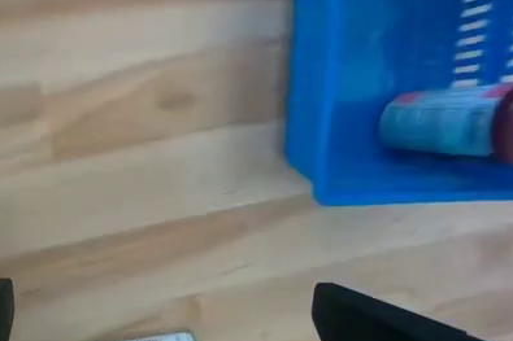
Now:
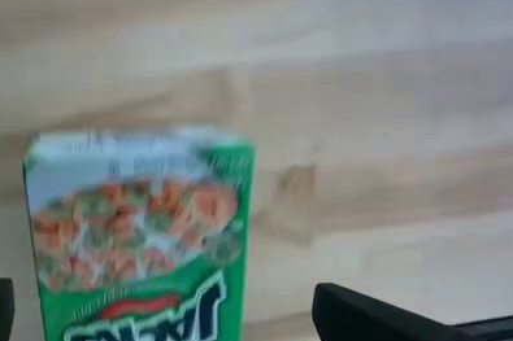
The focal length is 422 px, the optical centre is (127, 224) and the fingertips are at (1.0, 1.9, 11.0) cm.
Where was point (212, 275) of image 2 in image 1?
out of view
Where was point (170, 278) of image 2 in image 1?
out of view
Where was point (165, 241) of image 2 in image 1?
out of view
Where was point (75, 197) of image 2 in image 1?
out of view
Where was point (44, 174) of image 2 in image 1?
out of view
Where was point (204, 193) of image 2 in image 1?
out of view
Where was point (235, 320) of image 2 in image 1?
out of view
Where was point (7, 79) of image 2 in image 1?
[53, 319]
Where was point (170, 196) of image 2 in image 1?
out of view
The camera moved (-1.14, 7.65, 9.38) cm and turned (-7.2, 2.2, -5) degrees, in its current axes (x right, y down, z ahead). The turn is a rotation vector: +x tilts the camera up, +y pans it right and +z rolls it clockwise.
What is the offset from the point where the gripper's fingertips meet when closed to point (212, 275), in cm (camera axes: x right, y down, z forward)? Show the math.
Match in image 1: out of view, so can't triangulate
Depth ≈ 15.1 cm
Right of the camera = (x - centre x) * depth / focal length = (212 - 127) * 15.1 / 422 = 3.0 cm
Down from the camera = (y - centre y) * depth / focal length = (275 - 224) * 15.1 / 422 = 1.8 cm
From the fingertips = (right, down, depth) - fingertips = (3.0, 1.8, 15.1) - (1.0, 1.9, 11.0) = (2.0, -0.1, 4.1) cm
Between the fingers? no
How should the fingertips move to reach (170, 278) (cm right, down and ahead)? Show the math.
Match in image 1: out of view, so can't triangulate
Depth ≈ 15.0 cm
Right of the camera = (x - centre x) * depth / focal length = (170 - 127) * 15.0 / 422 = 1.5 cm
Down from the camera = (y - centre y) * depth / focal length = (278 - 224) * 15.0 / 422 = 1.9 cm
From the fingertips = (right, down, depth) - fingertips = (1.5, 1.9, 15.0) - (1.0, 1.9, 11.0) = (0.5, 0.0, 4.0) cm
Between the fingers? no
